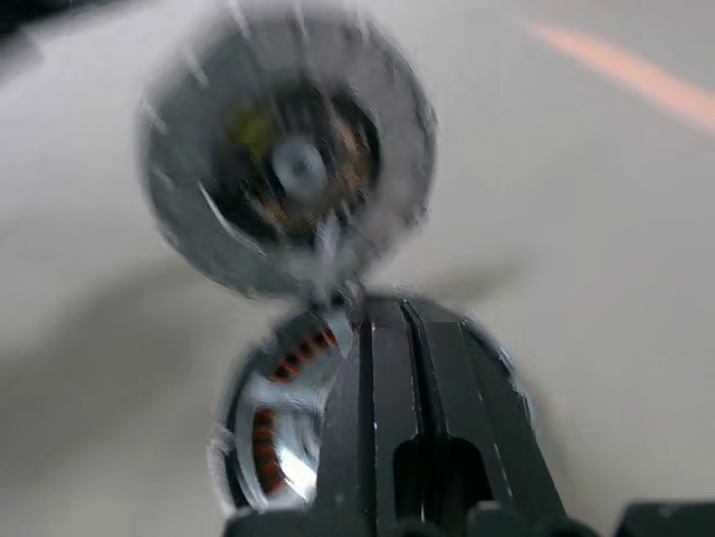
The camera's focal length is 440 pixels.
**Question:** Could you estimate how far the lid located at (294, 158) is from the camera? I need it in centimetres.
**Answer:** 11.0 cm

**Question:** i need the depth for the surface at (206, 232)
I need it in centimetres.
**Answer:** 11.4 cm

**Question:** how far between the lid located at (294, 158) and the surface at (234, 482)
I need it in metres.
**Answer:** 0.096 m

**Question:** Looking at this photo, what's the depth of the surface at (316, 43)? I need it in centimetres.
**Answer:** 10.7 cm

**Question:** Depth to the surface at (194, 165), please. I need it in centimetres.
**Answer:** 11.2 cm

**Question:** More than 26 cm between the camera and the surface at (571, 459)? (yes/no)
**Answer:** no

